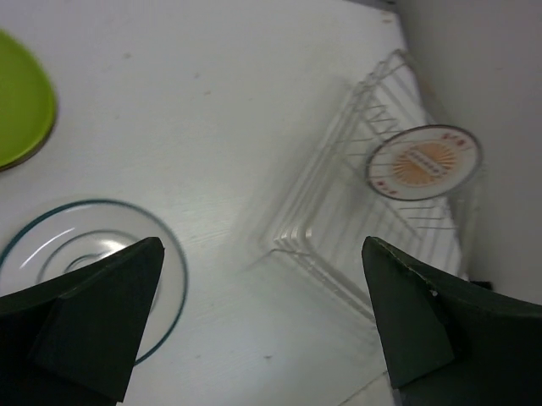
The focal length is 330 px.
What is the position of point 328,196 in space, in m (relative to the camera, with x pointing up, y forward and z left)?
(0.018, 0.543, -0.090)

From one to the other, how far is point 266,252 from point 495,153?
1.920 feet

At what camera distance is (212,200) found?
1.420 feet

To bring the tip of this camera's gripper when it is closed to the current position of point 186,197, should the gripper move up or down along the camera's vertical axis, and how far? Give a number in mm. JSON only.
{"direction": "up", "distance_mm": 29}

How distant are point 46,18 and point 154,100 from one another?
0.449 ft

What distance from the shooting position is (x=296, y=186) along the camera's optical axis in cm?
51.1

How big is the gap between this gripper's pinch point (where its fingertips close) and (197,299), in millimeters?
281

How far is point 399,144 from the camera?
0.587m

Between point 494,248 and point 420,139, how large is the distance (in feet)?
1.239

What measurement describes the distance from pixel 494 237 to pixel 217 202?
66.5cm

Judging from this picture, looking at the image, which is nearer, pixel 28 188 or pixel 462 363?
pixel 462 363

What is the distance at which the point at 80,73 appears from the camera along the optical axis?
371 millimetres

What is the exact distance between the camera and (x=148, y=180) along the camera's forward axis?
39.2 centimetres

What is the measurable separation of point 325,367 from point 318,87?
1.489 ft

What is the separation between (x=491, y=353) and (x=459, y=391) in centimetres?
2.1

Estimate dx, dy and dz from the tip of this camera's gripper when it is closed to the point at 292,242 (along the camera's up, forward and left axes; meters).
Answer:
(-0.035, 0.340, -0.034)

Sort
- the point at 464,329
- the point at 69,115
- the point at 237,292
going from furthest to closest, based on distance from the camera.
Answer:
1. the point at 237,292
2. the point at 69,115
3. the point at 464,329

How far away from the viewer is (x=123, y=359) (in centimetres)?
11.1

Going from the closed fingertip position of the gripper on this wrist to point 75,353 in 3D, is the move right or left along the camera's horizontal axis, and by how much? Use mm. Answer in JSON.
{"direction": "left", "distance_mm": 46}

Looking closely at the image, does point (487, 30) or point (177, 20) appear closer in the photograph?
point (177, 20)

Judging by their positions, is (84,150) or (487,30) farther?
(487,30)

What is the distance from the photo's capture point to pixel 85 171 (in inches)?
14.04

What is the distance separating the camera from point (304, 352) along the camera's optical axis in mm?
469

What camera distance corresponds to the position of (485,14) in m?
0.681

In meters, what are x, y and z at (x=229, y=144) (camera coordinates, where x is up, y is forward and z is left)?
(0.088, 0.461, 0.060)

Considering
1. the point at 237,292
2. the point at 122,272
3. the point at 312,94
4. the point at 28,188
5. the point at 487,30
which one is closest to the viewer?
the point at 122,272

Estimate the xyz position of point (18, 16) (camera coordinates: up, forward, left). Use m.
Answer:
(0.203, 0.348, 0.271)
